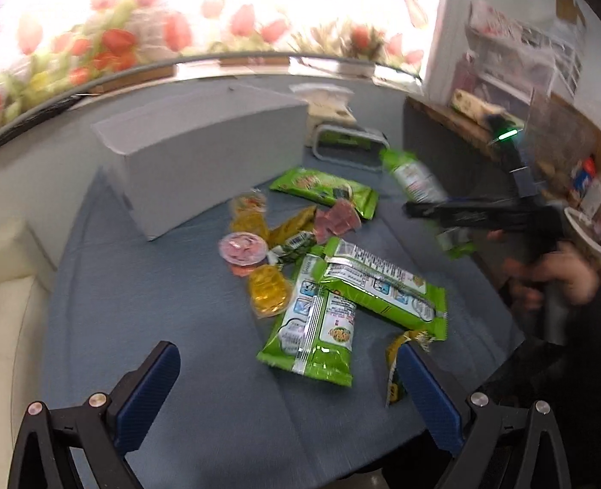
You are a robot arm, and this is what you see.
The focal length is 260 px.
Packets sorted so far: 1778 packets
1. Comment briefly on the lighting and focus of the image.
Bright window behind, dimmer foreground, slightly soft with some motion blur.
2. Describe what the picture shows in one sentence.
A table with a blue-grey cover holds snack packets, small jelly-like cups and a large pale box, while a person at the right uses a black hand-held device near another packet.
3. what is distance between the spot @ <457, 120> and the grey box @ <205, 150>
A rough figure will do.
Approximately 658 mm
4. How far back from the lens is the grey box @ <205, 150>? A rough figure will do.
Approximately 286 mm
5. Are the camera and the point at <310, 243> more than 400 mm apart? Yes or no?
No
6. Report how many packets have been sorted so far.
So far, 1778 packets have been sorted.
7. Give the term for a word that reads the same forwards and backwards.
A word that reads the same in both directions is called a palindrome.
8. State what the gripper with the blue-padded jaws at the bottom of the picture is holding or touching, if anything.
It isn't holding anything; its jaws are open and apart.
